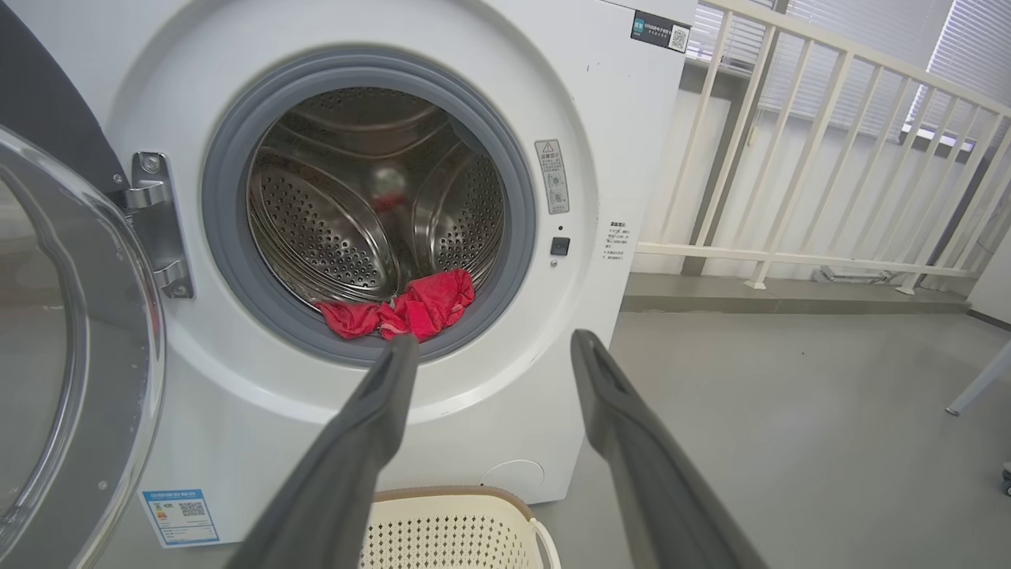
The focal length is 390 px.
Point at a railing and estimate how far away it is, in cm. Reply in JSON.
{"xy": [907, 226], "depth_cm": 178.5}
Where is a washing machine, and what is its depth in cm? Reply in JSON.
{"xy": [296, 152], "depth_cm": 65.1}
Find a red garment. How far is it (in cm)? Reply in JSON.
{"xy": [426, 309], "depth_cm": 48.7}
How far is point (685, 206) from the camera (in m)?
1.585
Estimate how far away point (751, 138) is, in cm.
146.1
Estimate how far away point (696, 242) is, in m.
1.640
